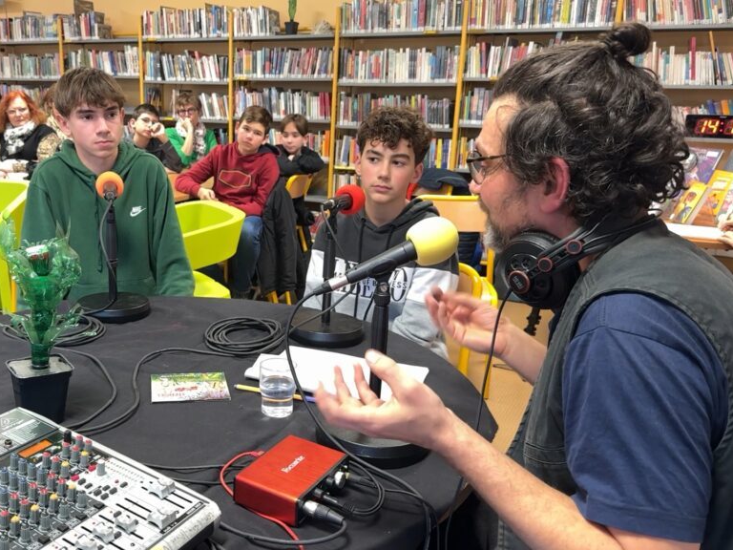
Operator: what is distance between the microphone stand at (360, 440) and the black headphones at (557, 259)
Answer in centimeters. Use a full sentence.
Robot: The distance separating the microphone stand at (360, 440) and the black headphones at (557, 259) is roughly 31.9 cm.
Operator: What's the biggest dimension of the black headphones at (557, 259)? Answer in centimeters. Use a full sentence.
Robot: In real life, the black headphones at (557, 259) is about 18.6 cm long.
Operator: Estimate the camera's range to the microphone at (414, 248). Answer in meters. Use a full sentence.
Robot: From the lens, the microphone at (414, 248) is about 0.953 m away.
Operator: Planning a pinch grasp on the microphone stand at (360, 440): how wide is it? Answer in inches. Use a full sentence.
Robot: The physical width of the microphone stand at (360, 440) comes out to 5.3 in.
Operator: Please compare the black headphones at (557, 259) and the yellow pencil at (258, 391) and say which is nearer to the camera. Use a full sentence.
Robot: Looking at the black headphones at (557, 259) and the yellow pencil at (258, 391), what sits nearer the lens is the black headphones.
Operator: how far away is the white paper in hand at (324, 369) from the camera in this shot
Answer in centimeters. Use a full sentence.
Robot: The camera sees the white paper in hand at (324, 369) at a depth of 117.8 cm.
